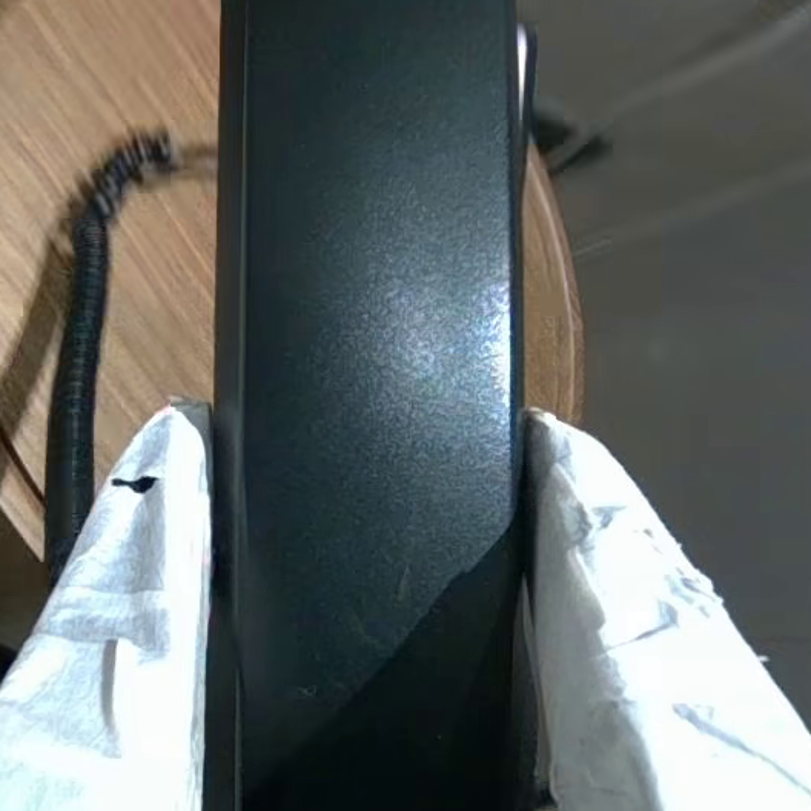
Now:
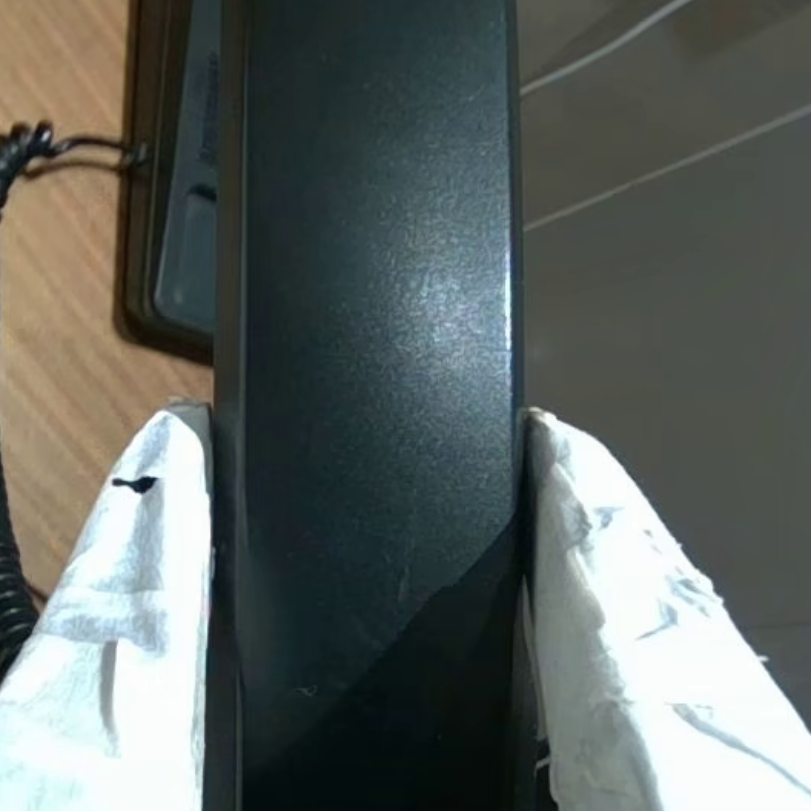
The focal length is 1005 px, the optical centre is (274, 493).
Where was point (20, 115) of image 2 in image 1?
[138, 123]
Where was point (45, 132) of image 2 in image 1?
[161, 143]
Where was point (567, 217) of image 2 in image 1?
[700, 213]
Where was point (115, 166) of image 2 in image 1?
[216, 175]
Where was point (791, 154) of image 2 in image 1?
out of view
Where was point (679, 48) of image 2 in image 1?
out of view
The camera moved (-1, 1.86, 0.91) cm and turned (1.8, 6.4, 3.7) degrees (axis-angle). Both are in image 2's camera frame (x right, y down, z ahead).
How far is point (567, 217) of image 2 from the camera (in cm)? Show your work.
Match in image 1: (700, 213)
Lens distortion: small
With the camera's turn undone = (700, 213) rotated by (-1.8, -6.4, -3.7) degrees = (553, 235)
Shift in y = 235 - 217 = 18 px
Pixels from centre = 235 - 493 = -258 px
Depth = (focal length · move down - pixels from centre · move ahead) / shift = (1005 · 1.86 - (-258) · 0.91) / 18 = (1869.3 - (-234.78)) / 18 = 2104.08 / 18 = 116.9 cm
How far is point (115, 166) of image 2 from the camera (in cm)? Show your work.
Match in image 1: (216, 175)
Lens distortion: small
With the camera's turn undone = (216, 175) rotated by (-1.8, -6.4, -3.7) degrees = (84, 213)
Shift in y = 213 - 166 = 47 px
Pixels from centre = 213 - 493 = -280 px
Depth = (focal length · move down - pixels from centre · move ahead) / shift = (1005 · 1.86 - (-280) · 0.91) / 47 = (1869.3 - (-254.8)) / 47 = 2124.1 / 47 = 45.2 cm
